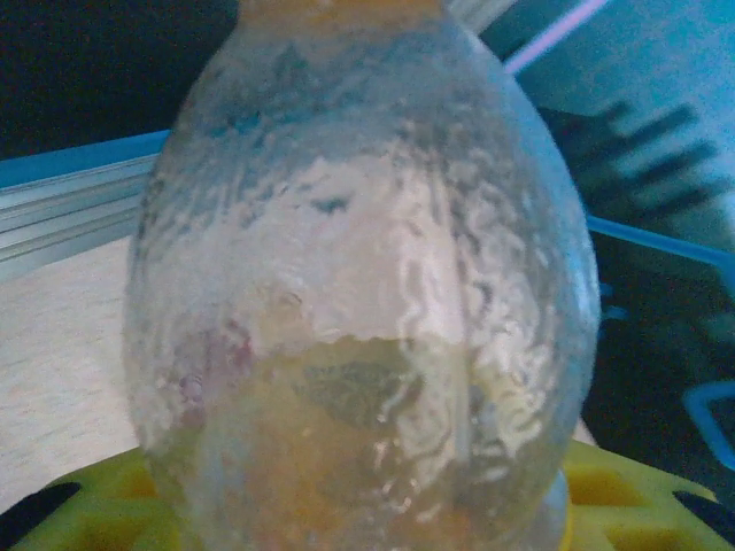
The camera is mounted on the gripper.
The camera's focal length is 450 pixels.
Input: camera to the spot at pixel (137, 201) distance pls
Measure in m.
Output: 0.345 metres.
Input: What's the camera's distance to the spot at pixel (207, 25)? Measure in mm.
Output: 304 millimetres.
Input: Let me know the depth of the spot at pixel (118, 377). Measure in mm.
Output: 295 millimetres.
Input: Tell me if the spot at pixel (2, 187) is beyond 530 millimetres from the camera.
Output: No.
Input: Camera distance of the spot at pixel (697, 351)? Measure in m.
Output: 0.541 metres.
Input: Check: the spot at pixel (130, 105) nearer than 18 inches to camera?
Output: Yes.
